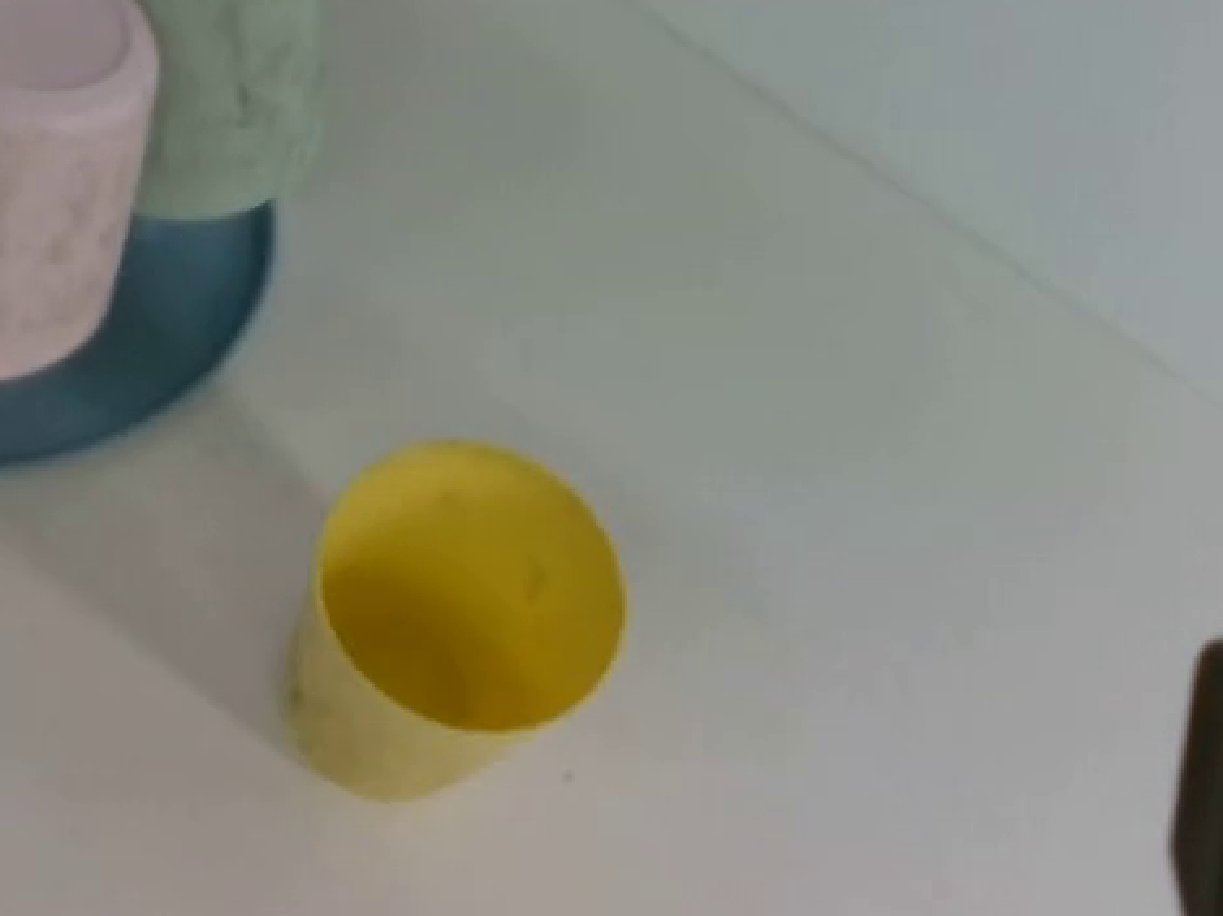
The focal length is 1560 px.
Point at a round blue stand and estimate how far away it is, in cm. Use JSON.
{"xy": [193, 277], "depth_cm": 48.1}
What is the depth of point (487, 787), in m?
0.438
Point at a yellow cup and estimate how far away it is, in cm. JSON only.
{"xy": [464, 607], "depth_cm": 44.3}
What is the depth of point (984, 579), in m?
0.549
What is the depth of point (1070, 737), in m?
0.528
